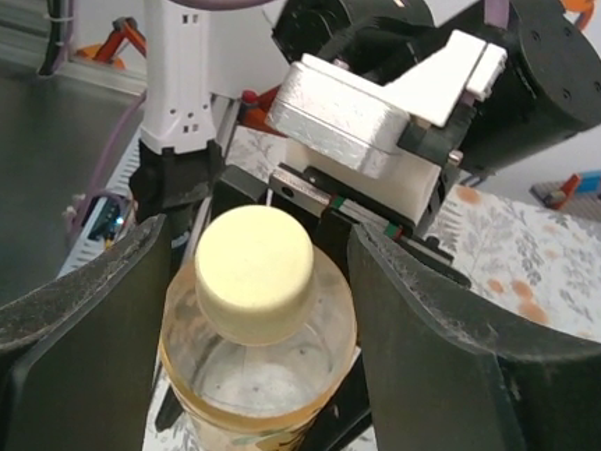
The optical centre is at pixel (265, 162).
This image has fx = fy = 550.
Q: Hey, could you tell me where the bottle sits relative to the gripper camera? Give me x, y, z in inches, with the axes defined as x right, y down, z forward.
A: (-0.1, 1.7, 5.3)
